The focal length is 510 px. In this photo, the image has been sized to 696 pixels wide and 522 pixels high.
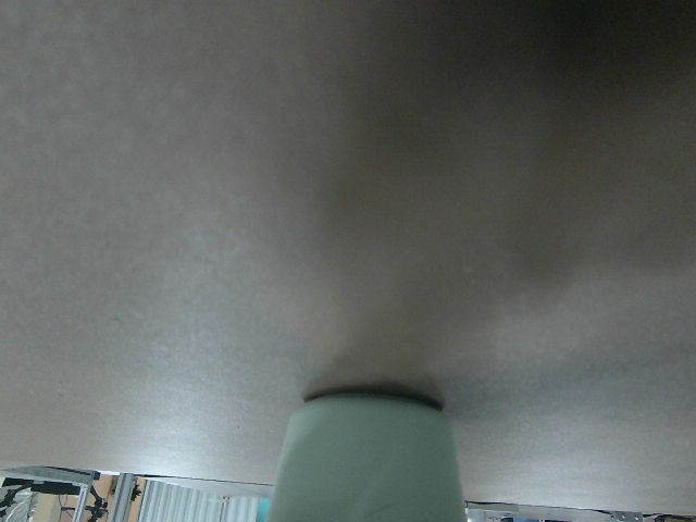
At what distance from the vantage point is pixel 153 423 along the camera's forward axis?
0.256 m

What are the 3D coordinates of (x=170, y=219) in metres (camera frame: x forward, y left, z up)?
(0.074, 0.026, 0.007)

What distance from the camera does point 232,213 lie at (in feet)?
0.234

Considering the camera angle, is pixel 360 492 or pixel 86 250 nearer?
pixel 86 250

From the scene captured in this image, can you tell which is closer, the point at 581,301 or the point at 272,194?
the point at 272,194

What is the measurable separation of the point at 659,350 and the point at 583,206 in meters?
0.064

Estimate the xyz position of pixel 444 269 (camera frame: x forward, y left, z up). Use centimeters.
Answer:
(8.2, -1.6, -0.1)

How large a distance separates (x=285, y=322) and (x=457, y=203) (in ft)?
0.183

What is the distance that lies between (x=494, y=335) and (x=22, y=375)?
0.164 metres

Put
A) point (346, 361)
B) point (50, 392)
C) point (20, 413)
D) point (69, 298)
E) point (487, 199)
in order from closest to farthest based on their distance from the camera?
point (487, 199)
point (69, 298)
point (346, 361)
point (50, 392)
point (20, 413)

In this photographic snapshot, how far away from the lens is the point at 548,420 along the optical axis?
0.181 meters

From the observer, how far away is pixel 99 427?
28.3cm

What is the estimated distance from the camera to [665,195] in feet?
0.199

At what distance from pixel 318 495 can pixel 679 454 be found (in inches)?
7.05

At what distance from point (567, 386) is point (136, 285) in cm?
11.4

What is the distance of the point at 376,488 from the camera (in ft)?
0.471

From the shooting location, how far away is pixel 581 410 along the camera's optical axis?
0.537 ft

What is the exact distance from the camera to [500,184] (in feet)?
0.201

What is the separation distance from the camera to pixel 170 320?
0.374 ft

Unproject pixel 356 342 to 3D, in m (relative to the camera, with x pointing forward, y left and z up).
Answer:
(0.118, -0.002, -0.018)

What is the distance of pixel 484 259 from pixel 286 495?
0.111 metres

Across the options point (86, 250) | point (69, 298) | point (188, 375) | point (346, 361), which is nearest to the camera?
point (86, 250)

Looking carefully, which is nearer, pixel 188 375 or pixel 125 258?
pixel 125 258
